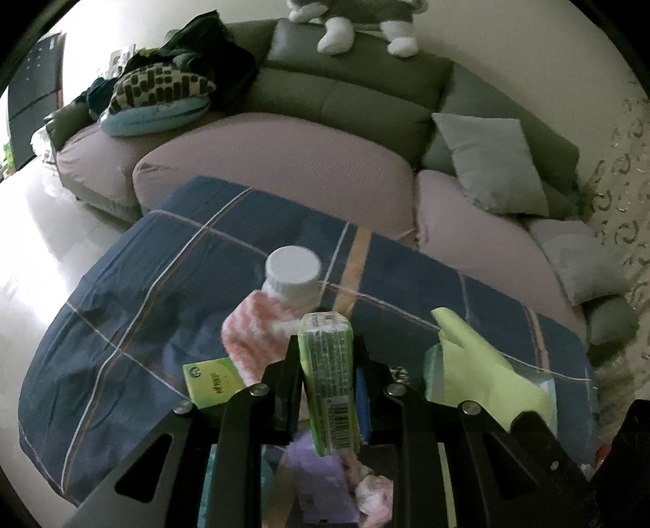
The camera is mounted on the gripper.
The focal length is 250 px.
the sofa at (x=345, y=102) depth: 75.0cm
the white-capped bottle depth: 21.6cm
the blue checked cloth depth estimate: 24.0cm
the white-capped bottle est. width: 5.0cm
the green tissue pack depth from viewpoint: 9.7cm
